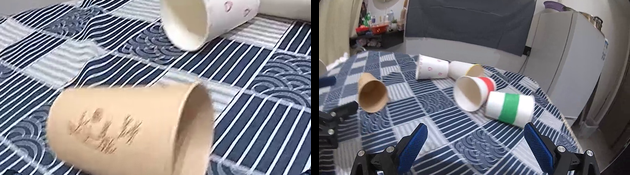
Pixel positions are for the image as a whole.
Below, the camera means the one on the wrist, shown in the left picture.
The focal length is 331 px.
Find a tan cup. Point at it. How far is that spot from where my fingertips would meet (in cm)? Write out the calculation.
Where the fingertips would meet: pixel (158, 167), depth: about 13.1 cm
Tan cup: pixel (131, 142), depth: about 15.8 cm
Ahead = object depth - fingertip depth = 15.8 - 13.1 = 2.7 cm
Right of the fingertips: about -1.3 cm
Down from the fingertips: about -0.5 cm
Distance = sqrt(ahead^2 + right^2 + down^2) = sqrt(2.7^2 + (-1.3)^2 + (-0.5)^2) = 3.0 cm
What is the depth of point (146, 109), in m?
0.162
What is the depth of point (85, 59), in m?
0.330
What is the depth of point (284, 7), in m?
0.332
